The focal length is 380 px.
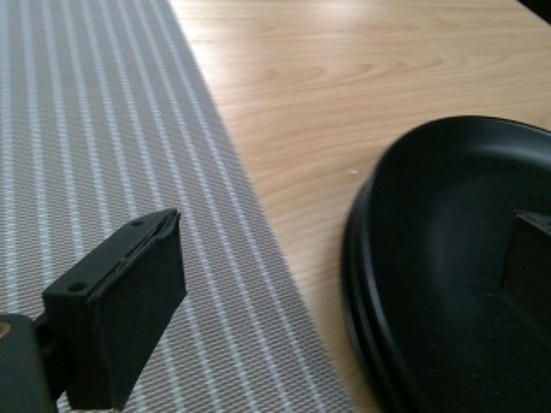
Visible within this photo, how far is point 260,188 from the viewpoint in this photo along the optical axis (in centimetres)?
21.9

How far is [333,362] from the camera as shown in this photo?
166 millimetres

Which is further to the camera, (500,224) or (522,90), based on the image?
(522,90)

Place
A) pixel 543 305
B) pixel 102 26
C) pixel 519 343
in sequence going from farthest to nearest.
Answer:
pixel 102 26 > pixel 519 343 > pixel 543 305

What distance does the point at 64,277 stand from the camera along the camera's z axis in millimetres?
70

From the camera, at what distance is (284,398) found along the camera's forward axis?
15.4 centimetres

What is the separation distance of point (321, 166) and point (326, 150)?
15 mm

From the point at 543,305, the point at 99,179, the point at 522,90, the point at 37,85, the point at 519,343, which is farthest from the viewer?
the point at 522,90

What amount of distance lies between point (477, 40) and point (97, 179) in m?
0.408

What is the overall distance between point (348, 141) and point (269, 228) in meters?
0.094

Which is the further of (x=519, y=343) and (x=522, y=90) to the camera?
(x=522, y=90)

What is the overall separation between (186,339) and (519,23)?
0.535 metres

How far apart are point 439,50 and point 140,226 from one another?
1.219 feet

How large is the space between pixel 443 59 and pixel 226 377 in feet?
1.136

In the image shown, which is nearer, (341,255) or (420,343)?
(420,343)

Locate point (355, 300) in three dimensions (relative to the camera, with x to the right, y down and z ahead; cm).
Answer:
(3.5, 4.0, 15.8)

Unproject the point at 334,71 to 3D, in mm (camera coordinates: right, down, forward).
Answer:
(49, -111, 304)

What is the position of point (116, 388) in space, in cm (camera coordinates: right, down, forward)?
(-2.9, 3.3, 7.1)

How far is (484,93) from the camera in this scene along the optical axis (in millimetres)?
328

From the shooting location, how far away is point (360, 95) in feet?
0.955

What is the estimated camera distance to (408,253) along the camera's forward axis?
0.585 ft

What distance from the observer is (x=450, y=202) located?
0.668ft

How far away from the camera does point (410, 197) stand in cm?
19.4
